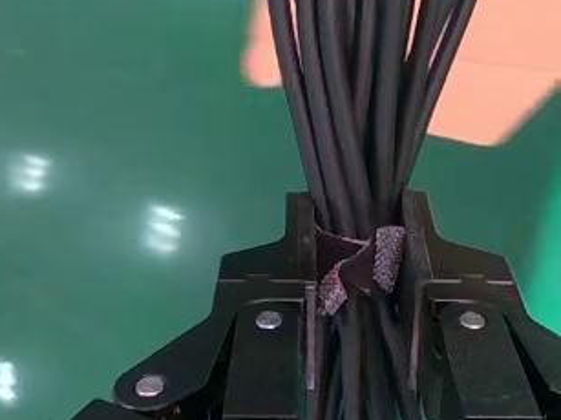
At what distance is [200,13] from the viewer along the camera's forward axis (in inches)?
25.38

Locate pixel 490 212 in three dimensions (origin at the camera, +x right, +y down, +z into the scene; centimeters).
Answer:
(12.8, 0.2, 47.8)

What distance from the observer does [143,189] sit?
0.699 meters

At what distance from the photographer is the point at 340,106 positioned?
0.151m

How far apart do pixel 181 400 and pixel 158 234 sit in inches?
23.14

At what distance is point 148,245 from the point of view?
2.293ft

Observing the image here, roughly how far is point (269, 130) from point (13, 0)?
432mm

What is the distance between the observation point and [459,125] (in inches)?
17.33

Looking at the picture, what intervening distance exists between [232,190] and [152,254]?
120 mm

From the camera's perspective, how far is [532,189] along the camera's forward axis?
1.502ft

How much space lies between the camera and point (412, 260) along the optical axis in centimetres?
14.2

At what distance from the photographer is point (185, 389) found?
0.110 metres

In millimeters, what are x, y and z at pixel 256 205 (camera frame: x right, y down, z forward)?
(-17, -4, 595)

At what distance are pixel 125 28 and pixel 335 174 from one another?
1.961 feet

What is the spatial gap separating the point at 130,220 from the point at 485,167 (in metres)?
0.351

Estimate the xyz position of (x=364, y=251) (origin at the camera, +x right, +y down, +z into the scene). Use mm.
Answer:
(16, 8, 153)

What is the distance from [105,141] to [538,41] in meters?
0.438

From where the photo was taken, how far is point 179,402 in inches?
4.24
